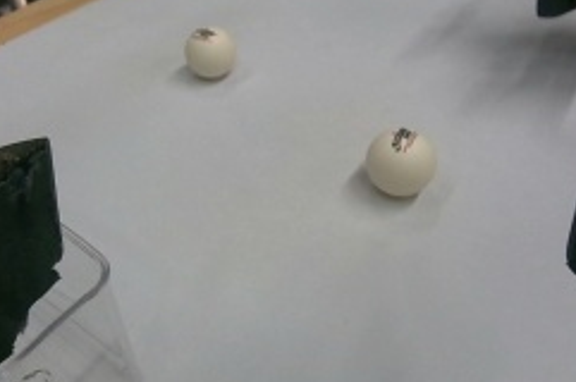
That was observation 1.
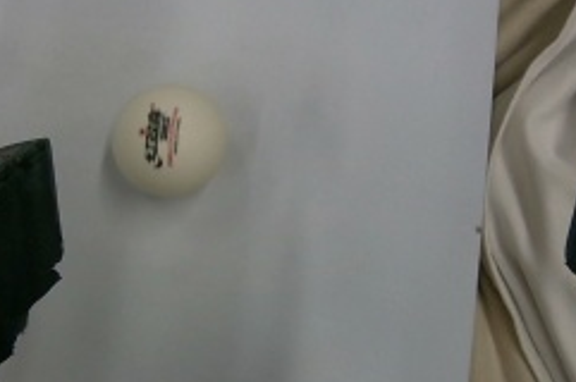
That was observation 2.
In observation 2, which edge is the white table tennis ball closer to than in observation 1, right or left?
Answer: left
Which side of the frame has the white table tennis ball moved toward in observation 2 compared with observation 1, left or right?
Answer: left
